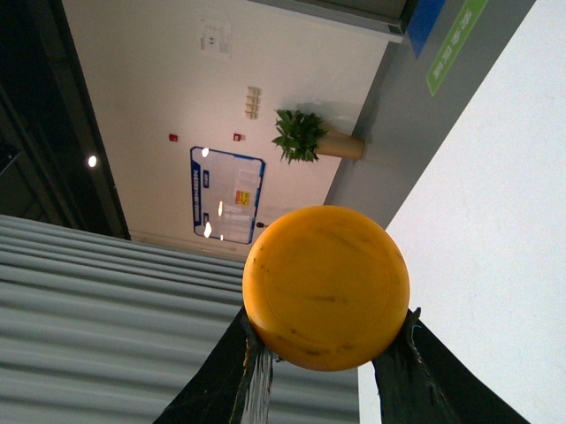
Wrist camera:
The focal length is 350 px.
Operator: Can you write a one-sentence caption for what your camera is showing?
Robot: A rounded orange object sits at the gripper's dark fingers in a tilted view of a room with a potted plant and a notice board.
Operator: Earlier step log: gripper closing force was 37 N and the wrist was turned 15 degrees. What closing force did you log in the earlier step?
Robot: 37 N
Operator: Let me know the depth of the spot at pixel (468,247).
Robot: The camera is 45.0 centimetres from the spot at pixel (468,247).
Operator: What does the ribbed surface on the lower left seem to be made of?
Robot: It seems to be made of grey metal or a similar rigid panelling.
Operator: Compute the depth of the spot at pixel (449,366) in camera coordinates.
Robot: 6.9 centimetres, roughly.
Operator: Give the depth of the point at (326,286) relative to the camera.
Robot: It's about 7.6 centimetres away.
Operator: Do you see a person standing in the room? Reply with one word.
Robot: No
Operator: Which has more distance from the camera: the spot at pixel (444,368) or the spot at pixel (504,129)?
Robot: Probably the spot at pixel (504,129).
